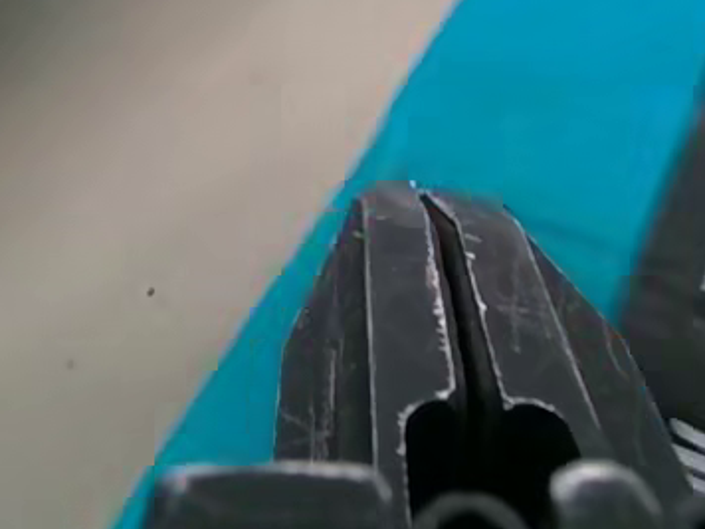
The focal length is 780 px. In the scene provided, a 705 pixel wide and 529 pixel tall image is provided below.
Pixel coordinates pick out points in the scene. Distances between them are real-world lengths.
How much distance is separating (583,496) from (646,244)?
6.2 cm

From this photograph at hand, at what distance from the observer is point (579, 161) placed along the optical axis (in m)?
0.120

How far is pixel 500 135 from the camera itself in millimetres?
129

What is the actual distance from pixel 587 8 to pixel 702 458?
0.082 meters

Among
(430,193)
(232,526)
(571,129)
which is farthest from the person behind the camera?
(571,129)

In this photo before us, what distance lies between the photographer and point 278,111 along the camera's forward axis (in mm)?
258

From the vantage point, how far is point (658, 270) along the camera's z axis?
4.25 inches

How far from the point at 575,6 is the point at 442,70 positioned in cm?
2.7

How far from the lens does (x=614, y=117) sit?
0.400ft

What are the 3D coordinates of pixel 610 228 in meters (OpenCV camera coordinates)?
(0.037, -0.005, 0.112)

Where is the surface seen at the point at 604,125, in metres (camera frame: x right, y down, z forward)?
(0.040, -0.022, 0.122)

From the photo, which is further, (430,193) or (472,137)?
(472,137)

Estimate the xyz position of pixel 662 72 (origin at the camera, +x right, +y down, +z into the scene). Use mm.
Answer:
(51, -31, 124)

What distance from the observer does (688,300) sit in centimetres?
10.5

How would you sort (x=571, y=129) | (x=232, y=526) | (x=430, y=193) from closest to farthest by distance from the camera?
(x=232, y=526), (x=430, y=193), (x=571, y=129)

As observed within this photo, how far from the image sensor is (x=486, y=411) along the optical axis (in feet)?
0.214

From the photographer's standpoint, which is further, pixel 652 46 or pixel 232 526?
pixel 652 46

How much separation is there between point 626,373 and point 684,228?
1.93 inches

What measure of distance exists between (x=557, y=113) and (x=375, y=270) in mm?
65

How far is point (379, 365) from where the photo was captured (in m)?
0.066

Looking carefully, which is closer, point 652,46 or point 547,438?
point 547,438

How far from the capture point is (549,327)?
2.77 inches
